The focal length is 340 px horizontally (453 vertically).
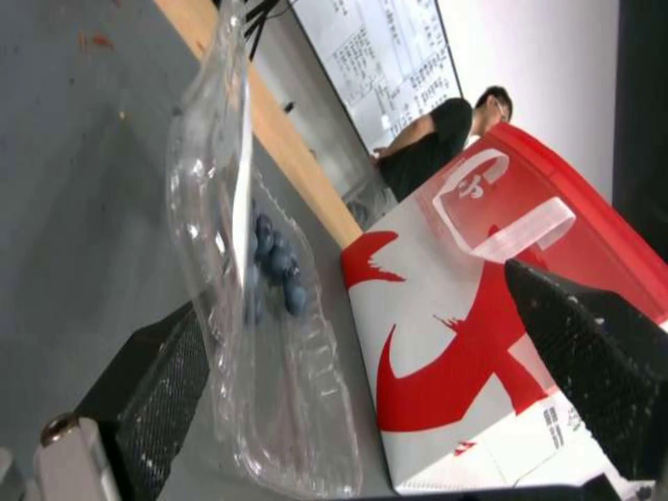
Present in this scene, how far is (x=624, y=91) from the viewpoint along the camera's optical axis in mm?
2836

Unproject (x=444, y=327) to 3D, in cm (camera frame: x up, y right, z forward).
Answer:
(-6.0, 12.1, 37.0)

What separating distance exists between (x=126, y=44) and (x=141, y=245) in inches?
5.84

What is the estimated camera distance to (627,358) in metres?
0.07

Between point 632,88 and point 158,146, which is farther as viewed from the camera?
point 632,88

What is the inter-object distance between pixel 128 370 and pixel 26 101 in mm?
143

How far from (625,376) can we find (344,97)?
118.48 inches

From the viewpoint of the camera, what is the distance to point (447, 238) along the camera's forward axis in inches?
16.34

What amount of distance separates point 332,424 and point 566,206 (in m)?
0.29

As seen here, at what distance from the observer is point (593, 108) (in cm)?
295.5

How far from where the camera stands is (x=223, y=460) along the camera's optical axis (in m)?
0.17

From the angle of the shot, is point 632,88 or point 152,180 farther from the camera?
point 632,88

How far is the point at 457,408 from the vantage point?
32.9 centimetres

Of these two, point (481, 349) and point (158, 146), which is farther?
point (481, 349)

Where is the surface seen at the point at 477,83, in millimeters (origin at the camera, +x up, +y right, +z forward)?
(1084, 1222, 2845)

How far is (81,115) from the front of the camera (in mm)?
182

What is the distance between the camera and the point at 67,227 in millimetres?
147
